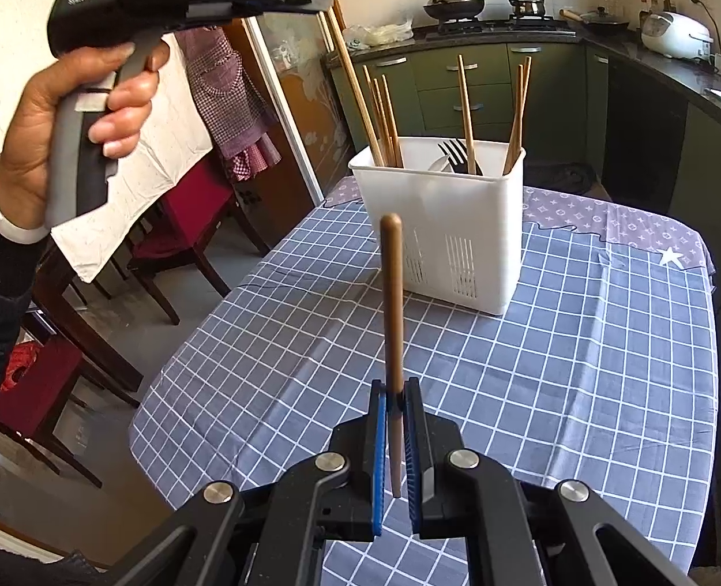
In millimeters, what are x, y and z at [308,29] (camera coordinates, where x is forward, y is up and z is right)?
(1383, 1296, -281)

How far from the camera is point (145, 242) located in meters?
1.43

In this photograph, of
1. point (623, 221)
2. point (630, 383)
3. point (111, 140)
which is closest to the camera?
point (111, 140)

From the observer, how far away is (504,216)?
245mm

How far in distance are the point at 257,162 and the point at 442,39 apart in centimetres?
104.7

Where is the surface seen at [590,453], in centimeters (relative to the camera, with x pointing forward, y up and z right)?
(21.5, -12.5, 17.9)

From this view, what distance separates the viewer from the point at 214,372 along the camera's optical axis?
0.39 metres

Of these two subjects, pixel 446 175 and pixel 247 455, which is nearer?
pixel 446 175

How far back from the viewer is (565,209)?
1.362ft

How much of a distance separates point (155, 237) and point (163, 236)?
0.07 m

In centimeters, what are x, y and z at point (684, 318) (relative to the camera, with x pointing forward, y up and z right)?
(25.2, -2.3, 33.3)

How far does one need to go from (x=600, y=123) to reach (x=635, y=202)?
1.591 ft

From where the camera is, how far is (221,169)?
147.3cm

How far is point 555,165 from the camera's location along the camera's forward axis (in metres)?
1.68

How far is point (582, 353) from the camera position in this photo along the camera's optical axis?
10.81 inches

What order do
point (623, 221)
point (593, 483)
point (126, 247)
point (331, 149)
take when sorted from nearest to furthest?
point (593, 483), point (623, 221), point (331, 149), point (126, 247)

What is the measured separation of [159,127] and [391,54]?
1121 mm

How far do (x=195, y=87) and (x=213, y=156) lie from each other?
362mm

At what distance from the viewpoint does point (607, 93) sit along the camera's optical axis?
1067 millimetres

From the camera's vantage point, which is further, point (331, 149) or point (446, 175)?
point (331, 149)

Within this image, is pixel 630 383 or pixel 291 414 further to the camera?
pixel 291 414

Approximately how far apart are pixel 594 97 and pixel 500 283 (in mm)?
1624

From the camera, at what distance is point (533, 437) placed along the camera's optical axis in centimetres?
24.3
